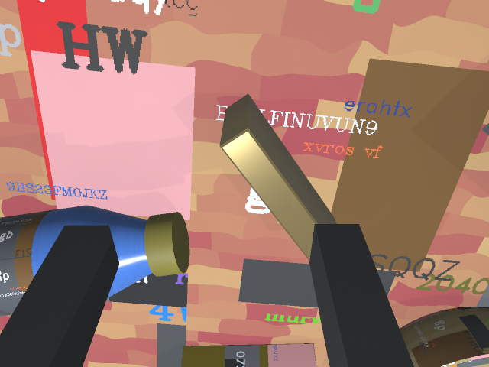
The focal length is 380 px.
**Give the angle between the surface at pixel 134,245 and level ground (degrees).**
45°

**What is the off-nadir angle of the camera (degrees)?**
29°

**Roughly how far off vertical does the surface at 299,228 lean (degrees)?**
90°

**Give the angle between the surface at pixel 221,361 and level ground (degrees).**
72°

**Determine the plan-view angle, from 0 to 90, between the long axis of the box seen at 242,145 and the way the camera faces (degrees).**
36°

